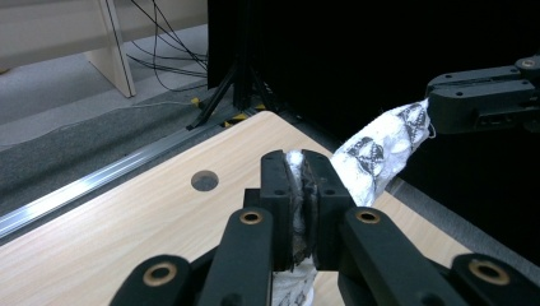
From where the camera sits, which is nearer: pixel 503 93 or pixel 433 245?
pixel 503 93

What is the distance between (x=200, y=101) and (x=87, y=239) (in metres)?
1.33

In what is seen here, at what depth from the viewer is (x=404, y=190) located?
1.23 meters

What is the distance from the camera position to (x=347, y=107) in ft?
4.05

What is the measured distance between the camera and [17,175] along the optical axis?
1148 mm

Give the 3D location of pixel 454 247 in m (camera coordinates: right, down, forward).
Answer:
(0.312, 0.161, 0.465)

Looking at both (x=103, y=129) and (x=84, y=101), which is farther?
(x=84, y=101)

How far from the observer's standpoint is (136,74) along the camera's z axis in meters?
1.76

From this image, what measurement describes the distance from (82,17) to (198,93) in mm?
670

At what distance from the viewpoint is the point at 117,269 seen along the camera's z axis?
0.38 meters

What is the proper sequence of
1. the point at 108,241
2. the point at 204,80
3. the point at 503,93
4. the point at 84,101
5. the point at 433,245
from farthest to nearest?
the point at 204,80, the point at 84,101, the point at 433,245, the point at 108,241, the point at 503,93

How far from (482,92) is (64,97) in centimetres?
188.3

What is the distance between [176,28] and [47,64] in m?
0.89

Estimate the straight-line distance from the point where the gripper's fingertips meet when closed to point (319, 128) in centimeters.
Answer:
147.4

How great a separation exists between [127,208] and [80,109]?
1.34 m

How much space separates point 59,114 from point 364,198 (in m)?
1.75

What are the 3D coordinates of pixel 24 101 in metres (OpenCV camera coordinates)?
(-1.300, -0.275, 1.453)

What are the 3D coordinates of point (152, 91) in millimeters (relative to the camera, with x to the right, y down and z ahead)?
(-713, -375, 1666)

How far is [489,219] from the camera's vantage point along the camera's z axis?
39.39 inches

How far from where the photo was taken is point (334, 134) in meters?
1.36

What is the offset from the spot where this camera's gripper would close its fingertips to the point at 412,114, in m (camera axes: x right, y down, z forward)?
(0.064, -0.028, 0.028)

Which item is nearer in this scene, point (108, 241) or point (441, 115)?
point (441, 115)

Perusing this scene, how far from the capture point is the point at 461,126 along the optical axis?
0.450 ft

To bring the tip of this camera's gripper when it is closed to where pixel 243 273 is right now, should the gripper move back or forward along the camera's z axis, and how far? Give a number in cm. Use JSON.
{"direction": "back", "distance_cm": 6.1}

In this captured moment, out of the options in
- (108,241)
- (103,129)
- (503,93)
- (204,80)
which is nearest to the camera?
(503,93)

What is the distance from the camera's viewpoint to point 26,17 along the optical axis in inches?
42.97

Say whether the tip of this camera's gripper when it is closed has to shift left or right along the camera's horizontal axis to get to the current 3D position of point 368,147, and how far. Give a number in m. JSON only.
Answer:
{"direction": "right", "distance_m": 0.039}
